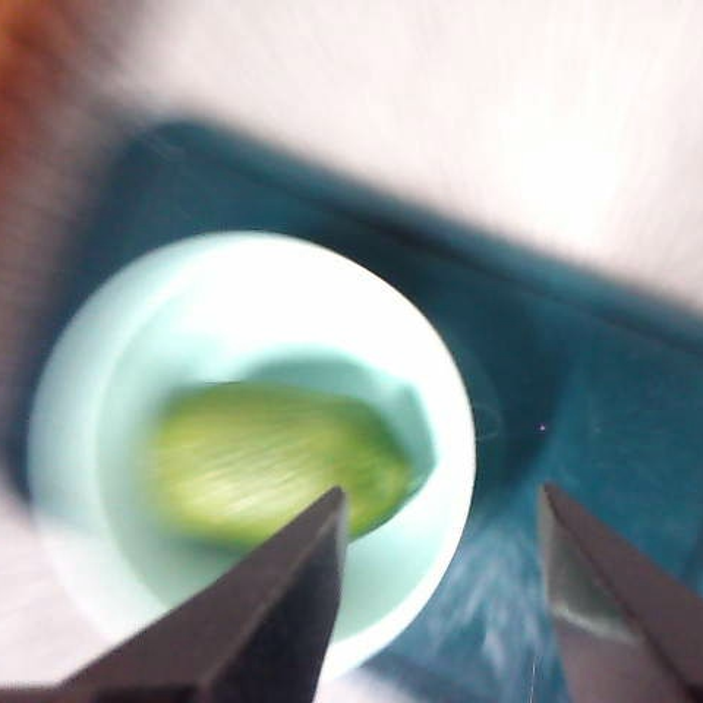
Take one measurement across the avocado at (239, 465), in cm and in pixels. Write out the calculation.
Physical size ≈ 7.8 cm
Endpoints: (141, 477), (404, 447)
Size in the image = √((404 − 141)² + (477 − 447)²) = 265 px
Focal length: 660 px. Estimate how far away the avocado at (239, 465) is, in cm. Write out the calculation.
Depth = focal length × physical size / size in the image = 660 × 7.8 / 265 = 19.4 cm
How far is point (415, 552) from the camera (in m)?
0.189
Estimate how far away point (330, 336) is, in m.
0.218
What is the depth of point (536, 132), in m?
0.233
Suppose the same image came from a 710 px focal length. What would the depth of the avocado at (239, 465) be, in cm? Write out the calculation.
Depth = focal length × physical size / size in the image = 710 × 7.8 / 265 = 20.9 cm
